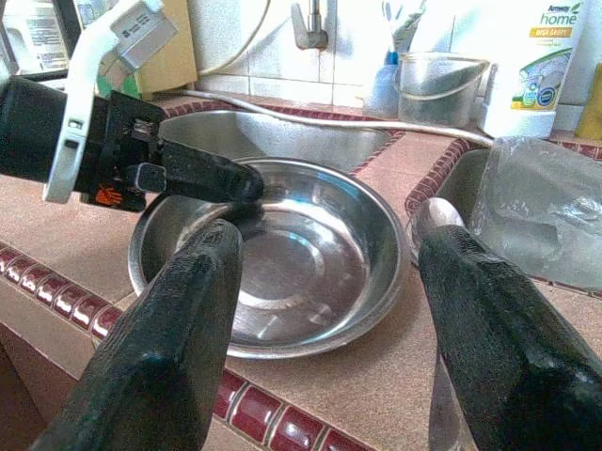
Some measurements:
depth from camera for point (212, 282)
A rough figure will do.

7 cm

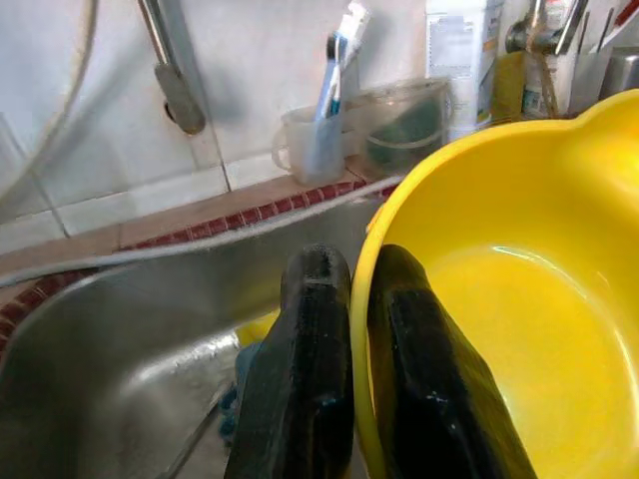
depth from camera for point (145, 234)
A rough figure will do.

44 cm

